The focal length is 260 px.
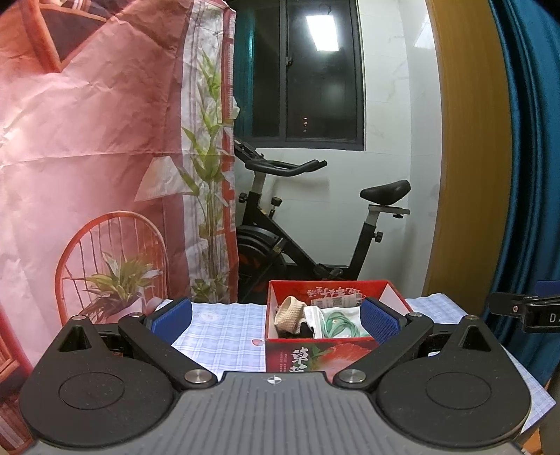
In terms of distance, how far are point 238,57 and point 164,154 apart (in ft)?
4.466

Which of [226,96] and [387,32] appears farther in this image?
[387,32]

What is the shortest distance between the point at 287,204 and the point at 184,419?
152.4 cm

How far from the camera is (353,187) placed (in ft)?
4.692

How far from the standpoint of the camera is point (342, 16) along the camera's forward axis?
123.1 centimetres

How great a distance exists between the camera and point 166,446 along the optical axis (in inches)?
1.38

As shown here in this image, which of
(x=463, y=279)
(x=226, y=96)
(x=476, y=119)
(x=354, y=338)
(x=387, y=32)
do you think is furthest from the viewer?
(x=387, y=32)

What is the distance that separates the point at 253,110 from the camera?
1.612m

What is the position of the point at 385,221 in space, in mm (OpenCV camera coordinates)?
(636, -92, 1425)

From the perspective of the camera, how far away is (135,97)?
54.5 cm

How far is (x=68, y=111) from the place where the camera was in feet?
1.198

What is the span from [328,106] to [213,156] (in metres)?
0.892

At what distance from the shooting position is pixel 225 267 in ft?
3.845

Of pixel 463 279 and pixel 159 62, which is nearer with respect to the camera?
pixel 159 62

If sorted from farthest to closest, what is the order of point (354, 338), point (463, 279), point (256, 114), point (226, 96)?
1. point (256, 114)
2. point (226, 96)
3. point (463, 279)
4. point (354, 338)

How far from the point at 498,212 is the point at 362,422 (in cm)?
105.1

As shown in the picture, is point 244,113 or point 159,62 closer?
point 159,62

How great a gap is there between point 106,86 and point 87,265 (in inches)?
16.48

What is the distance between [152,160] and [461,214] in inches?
40.24

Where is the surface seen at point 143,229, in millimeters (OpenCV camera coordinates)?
(-364, -23, 660)

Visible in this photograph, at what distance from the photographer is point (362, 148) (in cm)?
138.7

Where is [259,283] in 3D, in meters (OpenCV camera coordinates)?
(-0.087, 0.250, 1.395)

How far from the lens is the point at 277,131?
1589mm
